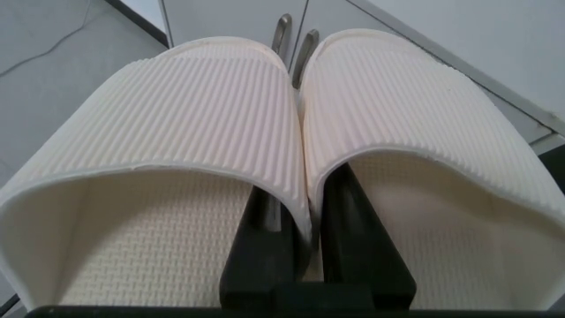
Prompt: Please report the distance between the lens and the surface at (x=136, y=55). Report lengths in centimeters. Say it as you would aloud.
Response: One hundred one centimetres.

